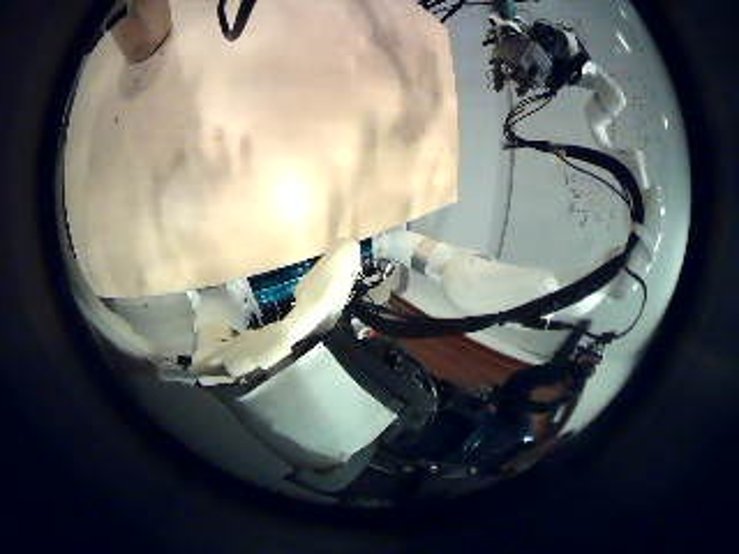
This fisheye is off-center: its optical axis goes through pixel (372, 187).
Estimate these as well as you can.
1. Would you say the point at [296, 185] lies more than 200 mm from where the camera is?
Yep
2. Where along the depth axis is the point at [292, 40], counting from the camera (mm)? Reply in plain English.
Looks like 238 mm.
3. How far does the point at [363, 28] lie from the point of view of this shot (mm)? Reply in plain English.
Somewhere near 323 mm.
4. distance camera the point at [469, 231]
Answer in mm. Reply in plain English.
Maybe 1068 mm.
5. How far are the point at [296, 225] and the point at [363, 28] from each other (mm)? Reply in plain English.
They're about 461 mm apart.
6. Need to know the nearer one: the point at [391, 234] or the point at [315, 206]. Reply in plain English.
The point at [315, 206] is closest.
